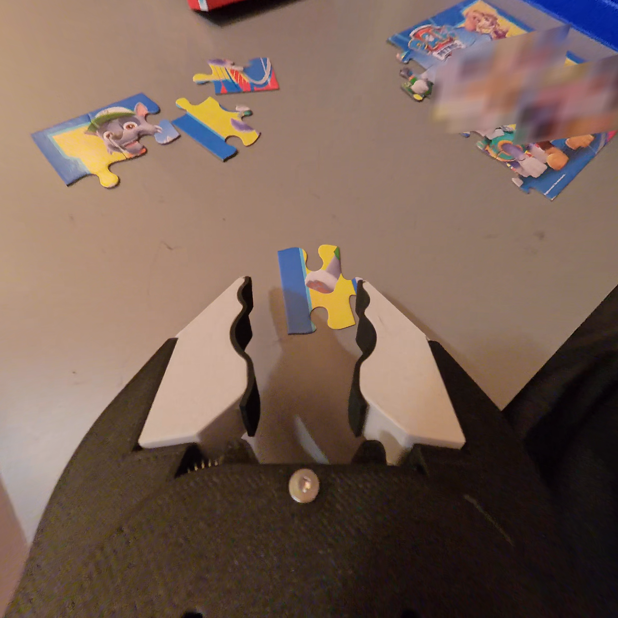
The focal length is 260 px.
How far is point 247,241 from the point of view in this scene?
181 mm

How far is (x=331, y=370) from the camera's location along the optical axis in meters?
0.16

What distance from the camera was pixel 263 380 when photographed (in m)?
0.15

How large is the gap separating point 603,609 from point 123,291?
0.30m

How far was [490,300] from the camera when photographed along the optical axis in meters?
0.18

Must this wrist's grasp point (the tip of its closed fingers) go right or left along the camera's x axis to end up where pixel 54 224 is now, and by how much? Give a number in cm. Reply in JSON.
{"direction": "left", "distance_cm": 16.7}

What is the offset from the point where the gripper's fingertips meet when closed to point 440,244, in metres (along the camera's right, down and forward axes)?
(0.099, -0.034, 0.043)

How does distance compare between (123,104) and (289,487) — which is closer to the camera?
(289,487)

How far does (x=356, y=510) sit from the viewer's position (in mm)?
47

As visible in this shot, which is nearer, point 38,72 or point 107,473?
point 107,473

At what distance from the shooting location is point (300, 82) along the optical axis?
0.24 m

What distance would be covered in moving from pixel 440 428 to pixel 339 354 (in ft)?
0.32

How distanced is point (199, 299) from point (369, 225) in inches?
5.21

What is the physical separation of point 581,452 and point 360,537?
0.21 metres

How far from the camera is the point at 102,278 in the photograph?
0.530 ft

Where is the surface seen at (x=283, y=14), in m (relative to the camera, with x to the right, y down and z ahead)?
(-0.027, -0.312, 0.274)

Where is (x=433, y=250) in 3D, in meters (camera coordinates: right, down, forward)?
(0.093, -0.043, 0.193)

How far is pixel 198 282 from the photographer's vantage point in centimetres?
16.7

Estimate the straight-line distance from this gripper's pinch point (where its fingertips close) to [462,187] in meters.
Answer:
0.17

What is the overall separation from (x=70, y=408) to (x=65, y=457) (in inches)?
0.93

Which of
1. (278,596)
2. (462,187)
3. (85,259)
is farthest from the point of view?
(462,187)

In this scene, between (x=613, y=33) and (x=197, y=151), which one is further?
(x=613, y=33)

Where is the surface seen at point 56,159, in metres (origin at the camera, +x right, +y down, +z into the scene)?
(-0.182, -0.108, 0.187)

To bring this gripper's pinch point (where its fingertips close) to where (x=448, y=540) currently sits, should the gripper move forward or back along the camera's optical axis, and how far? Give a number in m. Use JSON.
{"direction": "back", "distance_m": 0.109}

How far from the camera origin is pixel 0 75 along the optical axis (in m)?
0.21

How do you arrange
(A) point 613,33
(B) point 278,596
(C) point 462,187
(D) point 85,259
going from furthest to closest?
(A) point 613,33 > (C) point 462,187 > (D) point 85,259 > (B) point 278,596

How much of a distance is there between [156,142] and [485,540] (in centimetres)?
27.5
